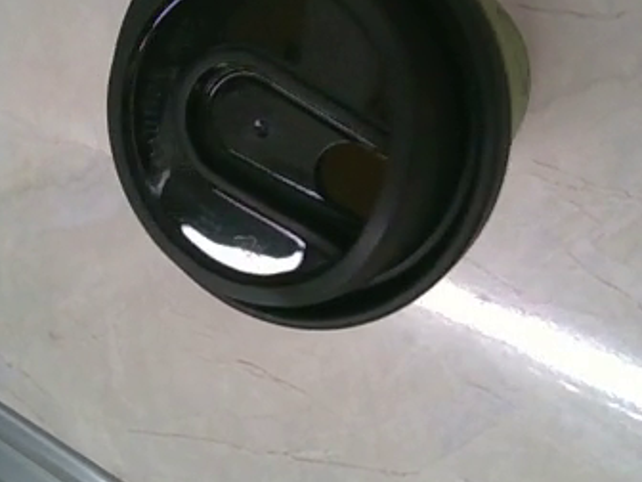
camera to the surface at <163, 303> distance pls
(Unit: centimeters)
approx. 32.5 cm

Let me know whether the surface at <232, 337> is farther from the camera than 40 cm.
nope

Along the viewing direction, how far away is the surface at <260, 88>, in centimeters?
approx. 14.2 cm

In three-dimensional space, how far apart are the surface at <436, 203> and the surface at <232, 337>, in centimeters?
approx. 19.0 cm

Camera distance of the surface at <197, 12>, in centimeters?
approx. 14.1 cm

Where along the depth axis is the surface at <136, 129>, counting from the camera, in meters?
approx. 0.154 m

